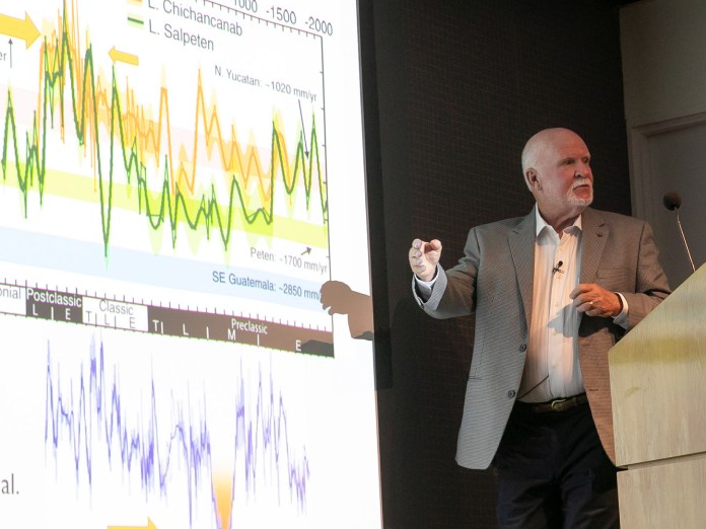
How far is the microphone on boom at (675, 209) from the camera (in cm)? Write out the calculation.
Edge pixels: (664, 194), (695, 269)
Real size ≈ 22.4 cm
Apparent size = √((695 − 664)² + (269 − 194)²) = 81 px
Focal length ≈ 1410 px
Distance from the camera = focal length × real size / apparent size = 1410 × 22.4 / 81 = 389.9 cm
